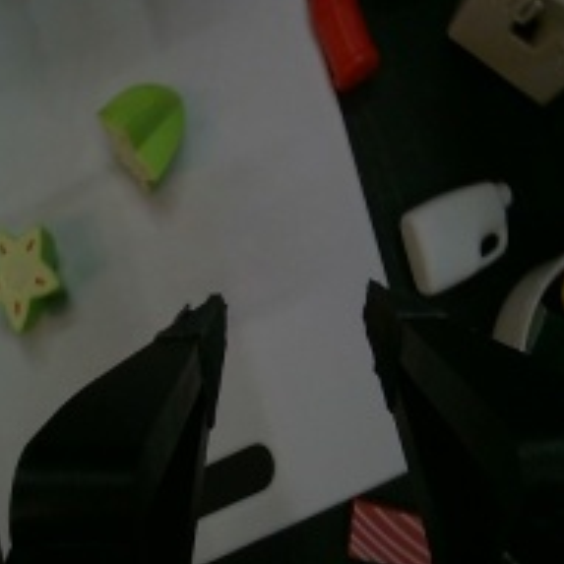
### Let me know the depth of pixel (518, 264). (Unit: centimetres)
About 29.6cm from the camera.

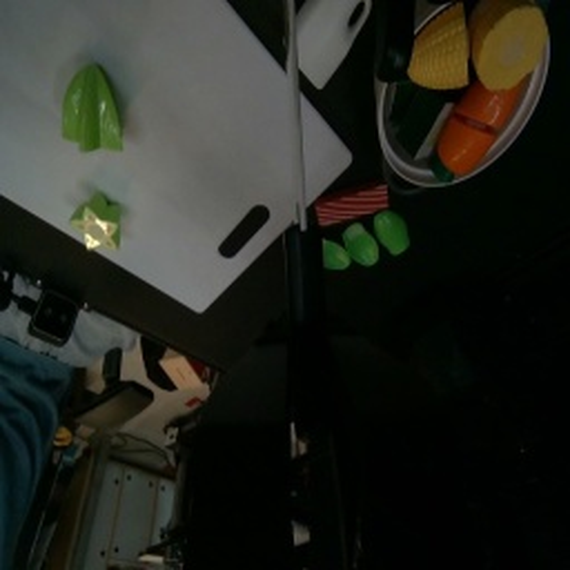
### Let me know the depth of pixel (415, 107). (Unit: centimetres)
About 25.6cm from the camera.

